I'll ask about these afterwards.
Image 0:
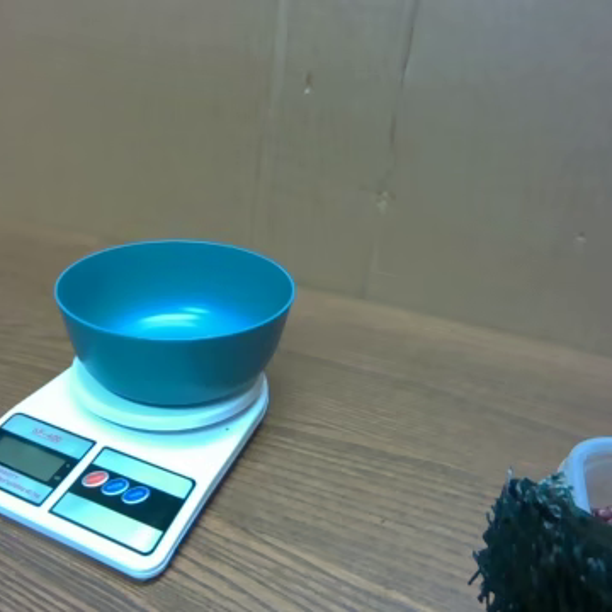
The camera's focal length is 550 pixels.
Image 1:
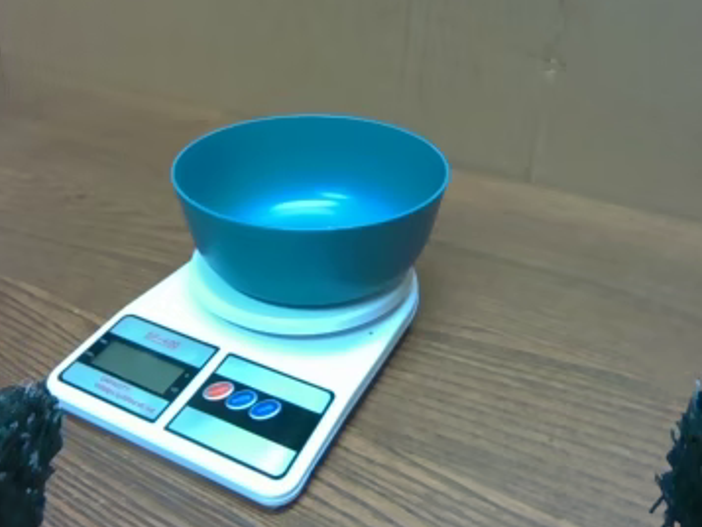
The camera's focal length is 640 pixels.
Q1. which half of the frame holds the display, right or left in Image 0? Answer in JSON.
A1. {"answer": "left"}

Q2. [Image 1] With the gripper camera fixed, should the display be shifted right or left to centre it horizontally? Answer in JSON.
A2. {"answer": "right"}

